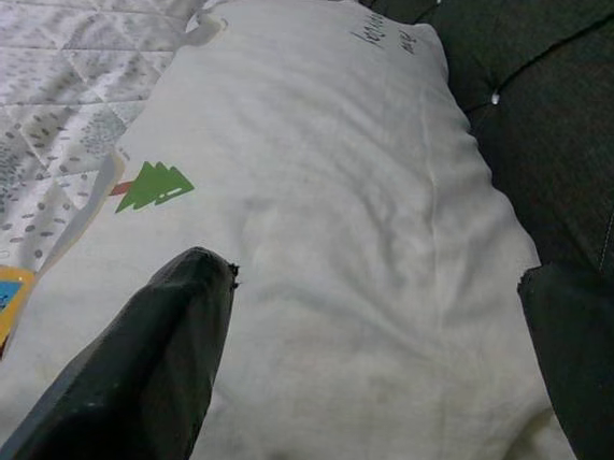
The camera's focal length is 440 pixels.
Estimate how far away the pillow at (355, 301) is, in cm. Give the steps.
True span ~ 30.4 cm
Edge pixels: (117, 153), (540, 416)
Apparent span = sqrt((540 - 117)**2 + (416 - 153)**2) = 498 px
Depth = focal length * true span / apparent span = 440 * 30.4 / 498 = 26.9 cm
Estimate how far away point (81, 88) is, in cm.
47.4
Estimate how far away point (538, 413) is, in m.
0.21
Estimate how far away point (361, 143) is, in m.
0.28
